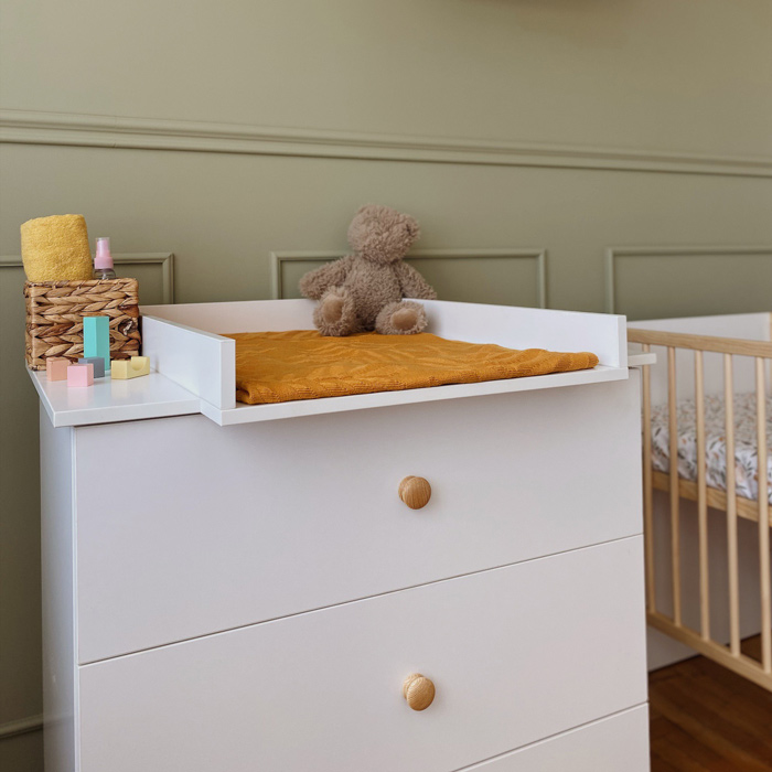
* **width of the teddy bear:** 25 centimeters
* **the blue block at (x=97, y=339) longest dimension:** 8 centimeters
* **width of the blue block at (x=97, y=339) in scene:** 4 centimeters
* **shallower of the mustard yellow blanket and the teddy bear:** the mustard yellow blanket
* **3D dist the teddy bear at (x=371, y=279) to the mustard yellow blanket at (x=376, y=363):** 59 centimeters
